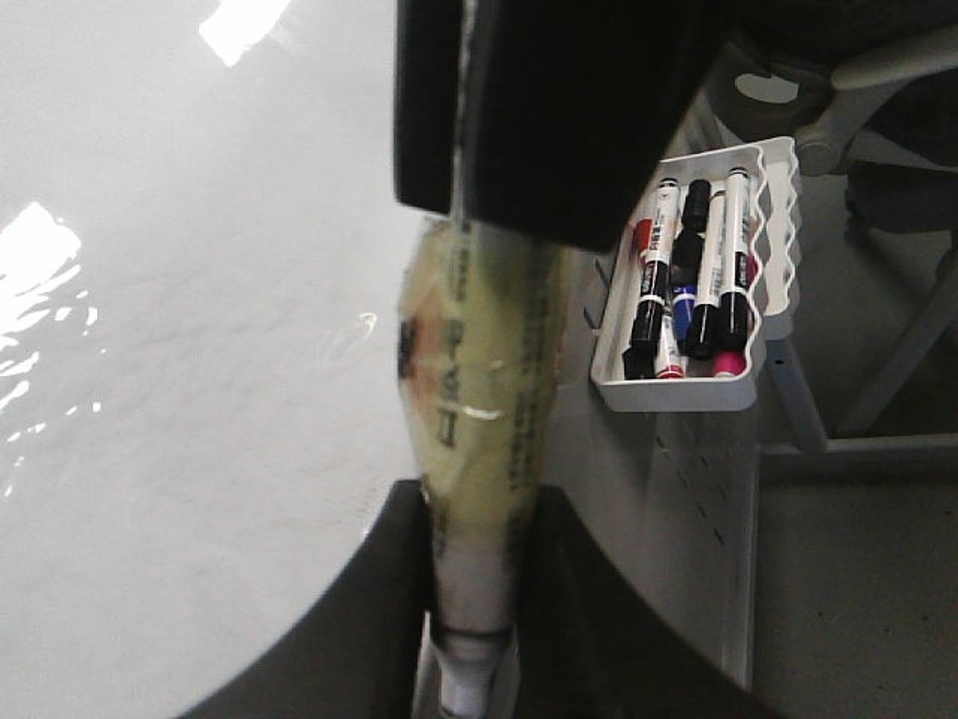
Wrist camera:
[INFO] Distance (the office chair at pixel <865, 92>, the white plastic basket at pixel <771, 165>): 12.2 centimeters.
